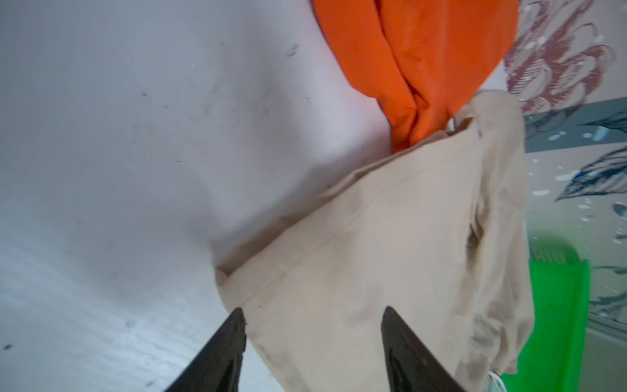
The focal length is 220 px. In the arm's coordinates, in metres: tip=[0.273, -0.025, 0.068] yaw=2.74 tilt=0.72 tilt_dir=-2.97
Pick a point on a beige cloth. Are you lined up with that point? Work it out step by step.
Beige cloth: at (410, 238)
Going straight down, the gripper lands at: (255, 268)
Offset right in the image ~ 0.137 m
Offset up in the image ~ 0.000 m
Image right, in the arm's axes = (cos(yaw), sin(yaw)) = (cos(2.74), sin(2.74)) = (-0.920, 0.391)
Image up, in the arm's axes = (-sin(yaw), cos(yaw)) = (-0.391, -0.920)
Move = offset right * image right + offset up * image up = 0.137 * (-0.920, 0.391) + 0.000 * (-0.391, -0.920) = (-0.126, 0.054) m
Goal = tip + move = (0.273, -0.025) + (-0.126, 0.054) = (0.147, 0.029) m
Length of the move = sqrt((-0.126)**2 + 0.054**2) = 0.137 m
Lined up (within 0.02 m)? 0.137 >= 0.02, so no
